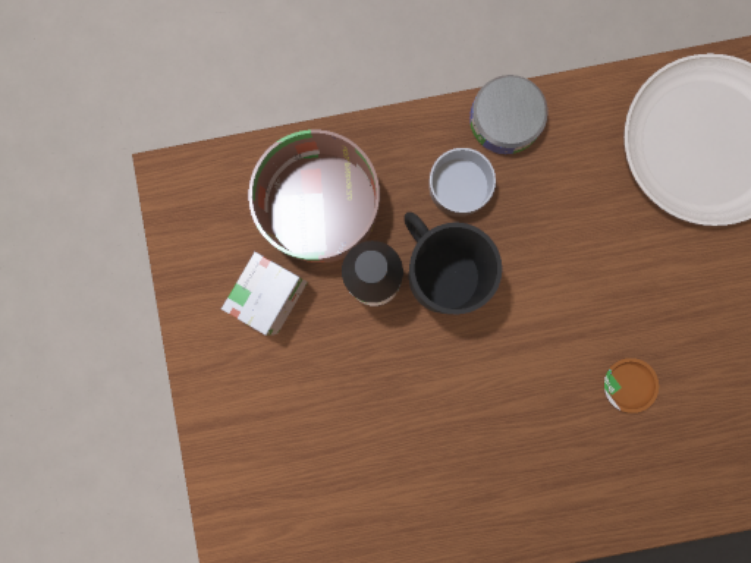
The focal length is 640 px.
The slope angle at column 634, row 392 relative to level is 0°.
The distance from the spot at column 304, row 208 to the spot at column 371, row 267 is 0.199 m.
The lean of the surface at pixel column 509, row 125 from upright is 90°.
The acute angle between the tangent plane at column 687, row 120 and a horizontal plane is 0°.
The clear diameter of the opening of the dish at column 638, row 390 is 0.053 m.
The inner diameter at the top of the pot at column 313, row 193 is 0.132 m.
